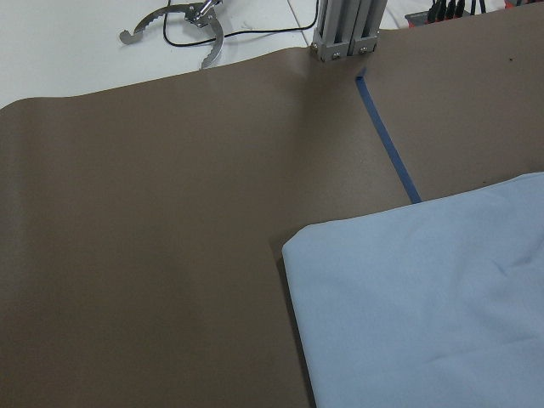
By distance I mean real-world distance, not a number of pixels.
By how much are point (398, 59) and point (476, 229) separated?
21.5cm

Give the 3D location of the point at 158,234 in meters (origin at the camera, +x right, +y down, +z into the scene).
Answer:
(-0.104, 0.026, 0.361)

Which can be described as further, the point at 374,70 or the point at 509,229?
the point at 374,70

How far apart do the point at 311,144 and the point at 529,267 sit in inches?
8.96

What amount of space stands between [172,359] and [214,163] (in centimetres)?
18.4

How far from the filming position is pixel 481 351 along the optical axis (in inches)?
12.41

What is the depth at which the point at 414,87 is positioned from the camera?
438 mm

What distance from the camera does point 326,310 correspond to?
32.9cm

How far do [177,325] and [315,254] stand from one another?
0.132 meters

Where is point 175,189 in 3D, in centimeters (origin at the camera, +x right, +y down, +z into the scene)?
(-9.3, -1.7, 38.1)

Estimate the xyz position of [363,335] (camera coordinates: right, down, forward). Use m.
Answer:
(0.073, 0.104, 0.320)

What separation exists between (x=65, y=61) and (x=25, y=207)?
31.4 cm

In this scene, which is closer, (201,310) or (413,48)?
(201,310)

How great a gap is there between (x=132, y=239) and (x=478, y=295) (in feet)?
1.008

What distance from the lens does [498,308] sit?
0.330 metres

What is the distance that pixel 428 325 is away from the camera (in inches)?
12.75

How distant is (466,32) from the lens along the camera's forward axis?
47.4 cm

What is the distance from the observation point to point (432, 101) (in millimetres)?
429

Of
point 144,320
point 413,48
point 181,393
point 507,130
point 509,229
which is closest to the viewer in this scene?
point 181,393

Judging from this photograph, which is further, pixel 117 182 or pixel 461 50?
pixel 461 50

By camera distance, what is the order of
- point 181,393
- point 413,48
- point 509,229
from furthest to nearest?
point 413,48 > point 509,229 > point 181,393

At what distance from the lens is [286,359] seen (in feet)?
1.039

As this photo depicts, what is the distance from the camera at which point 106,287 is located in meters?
0.340
